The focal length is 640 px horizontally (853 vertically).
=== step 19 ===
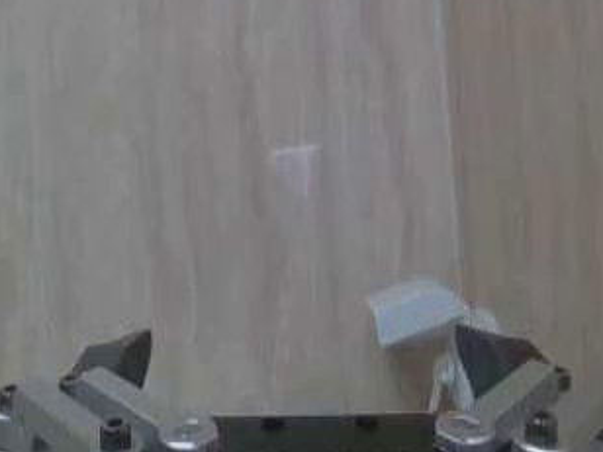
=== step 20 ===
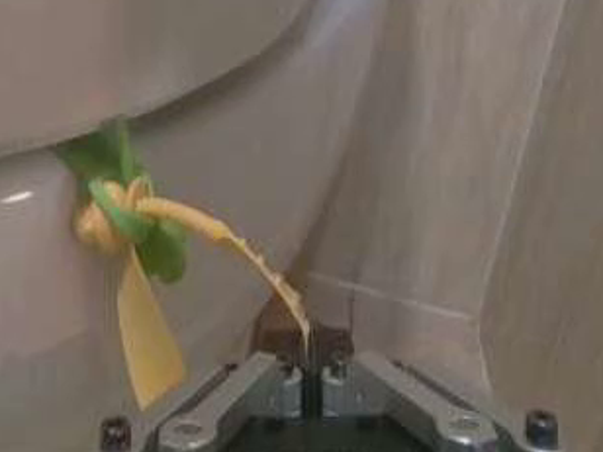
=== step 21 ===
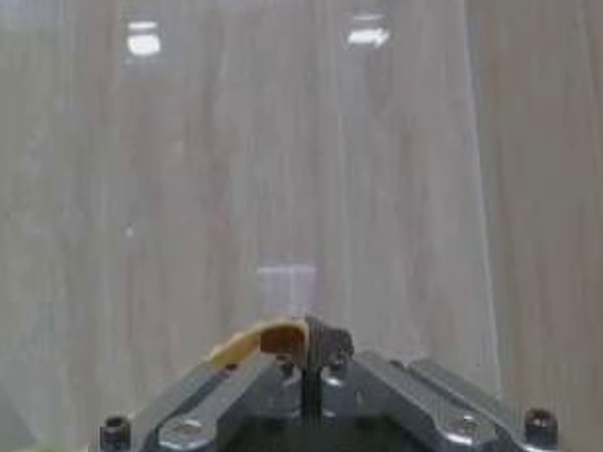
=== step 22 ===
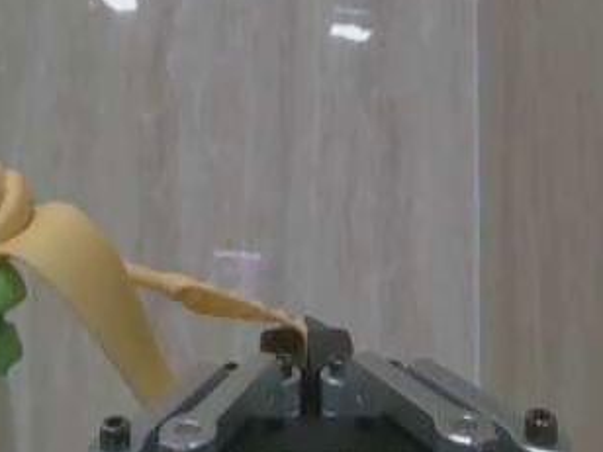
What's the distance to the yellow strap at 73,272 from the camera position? 5.9in
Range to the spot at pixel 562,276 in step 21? 21.8in
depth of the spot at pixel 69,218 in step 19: 28.2in
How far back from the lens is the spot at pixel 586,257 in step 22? 16.9in
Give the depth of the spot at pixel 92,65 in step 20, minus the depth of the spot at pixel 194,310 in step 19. -21.7in
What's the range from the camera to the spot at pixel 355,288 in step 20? 33.7in
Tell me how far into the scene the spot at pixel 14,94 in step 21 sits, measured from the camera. 27.8in
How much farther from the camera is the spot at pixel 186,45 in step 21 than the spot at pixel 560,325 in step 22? 10.8in
